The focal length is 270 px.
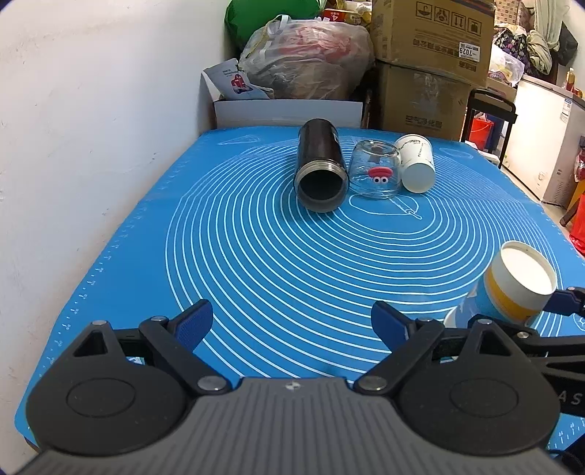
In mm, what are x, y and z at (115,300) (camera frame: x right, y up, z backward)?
(-165, -58, -208)

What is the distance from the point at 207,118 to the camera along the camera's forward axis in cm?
61.0

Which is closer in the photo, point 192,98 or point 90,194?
point 90,194

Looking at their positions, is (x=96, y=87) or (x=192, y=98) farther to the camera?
(x=192, y=98)

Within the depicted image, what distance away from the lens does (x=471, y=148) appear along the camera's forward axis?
1.846 ft

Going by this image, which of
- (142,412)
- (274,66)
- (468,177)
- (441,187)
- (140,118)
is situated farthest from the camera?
(274,66)

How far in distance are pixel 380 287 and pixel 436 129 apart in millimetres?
604

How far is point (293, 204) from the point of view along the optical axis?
0.332 m

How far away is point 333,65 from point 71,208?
624 mm

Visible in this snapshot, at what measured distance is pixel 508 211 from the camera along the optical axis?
1.097 feet

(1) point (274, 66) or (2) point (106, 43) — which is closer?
(2) point (106, 43)

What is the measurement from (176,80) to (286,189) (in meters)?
0.331

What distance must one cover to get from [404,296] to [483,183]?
34.7 cm

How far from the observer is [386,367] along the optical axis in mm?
65

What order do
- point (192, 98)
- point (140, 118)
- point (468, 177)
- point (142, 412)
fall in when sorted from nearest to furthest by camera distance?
1. point (142, 412)
2. point (140, 118)
3. point (468, 177)
4. point (192, 98)

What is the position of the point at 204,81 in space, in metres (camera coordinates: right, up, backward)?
(-0.219, 0.382, -0.562)

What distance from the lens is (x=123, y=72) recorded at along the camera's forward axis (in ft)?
0.890

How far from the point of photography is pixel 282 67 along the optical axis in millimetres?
577

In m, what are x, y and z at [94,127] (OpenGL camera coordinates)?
(-0.243, 0.134, -0.244)

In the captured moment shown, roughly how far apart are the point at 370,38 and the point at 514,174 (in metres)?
1.817

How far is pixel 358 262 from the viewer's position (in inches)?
9.97

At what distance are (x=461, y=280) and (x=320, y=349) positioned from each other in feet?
0.519

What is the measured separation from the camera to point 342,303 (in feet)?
0.709
